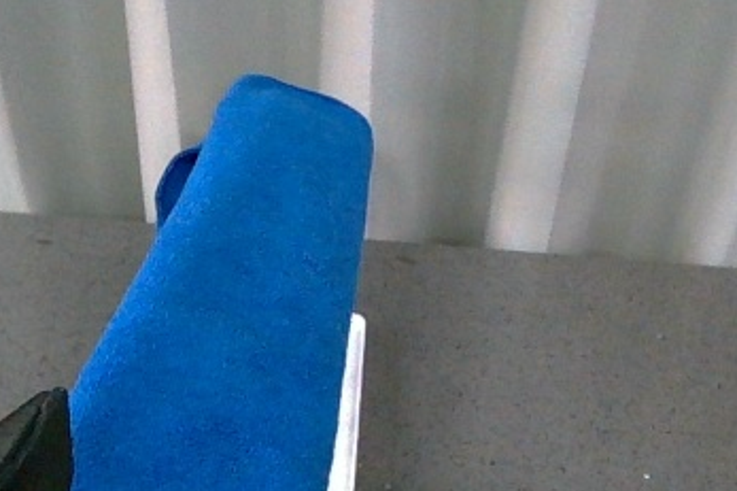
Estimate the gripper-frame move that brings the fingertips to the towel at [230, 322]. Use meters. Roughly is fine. 0.05 to the left, then 0.13 down, then 0.20 forward
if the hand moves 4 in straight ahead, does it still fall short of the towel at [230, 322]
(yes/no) Yes
